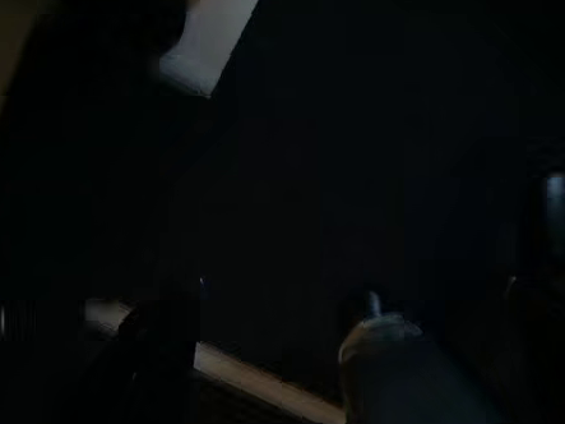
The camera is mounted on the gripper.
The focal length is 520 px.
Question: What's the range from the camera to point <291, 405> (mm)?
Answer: 647 mm

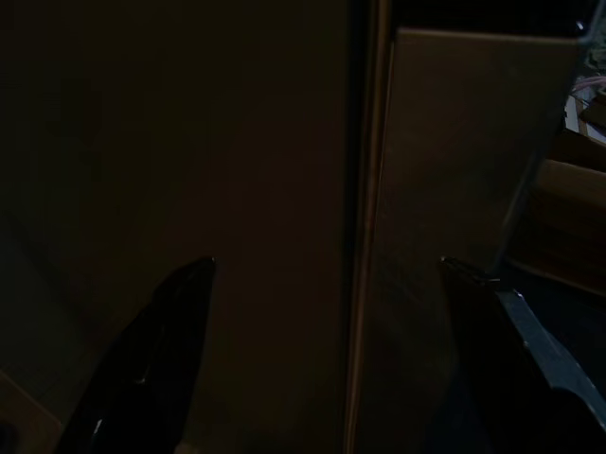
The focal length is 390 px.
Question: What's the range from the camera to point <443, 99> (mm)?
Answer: 122 mm

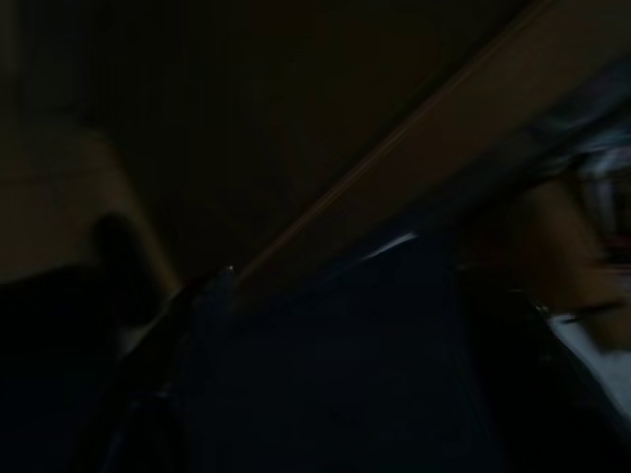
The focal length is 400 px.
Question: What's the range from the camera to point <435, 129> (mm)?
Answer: 316 mm

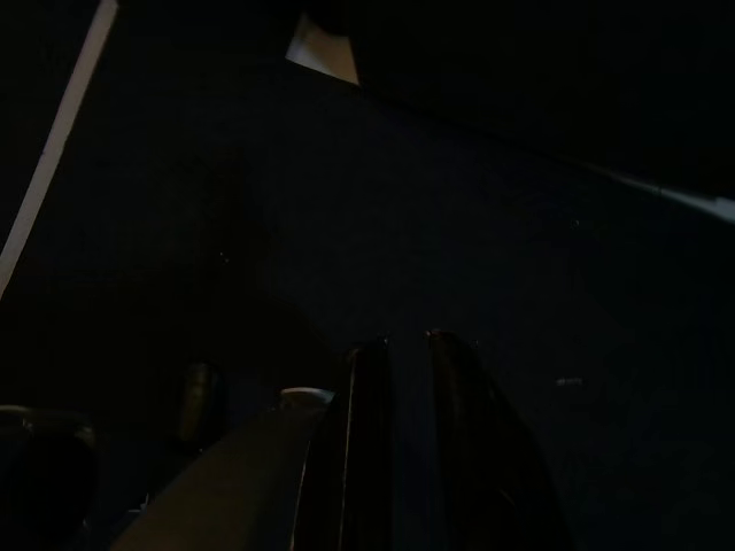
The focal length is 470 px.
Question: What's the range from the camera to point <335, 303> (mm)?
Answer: 658 mm

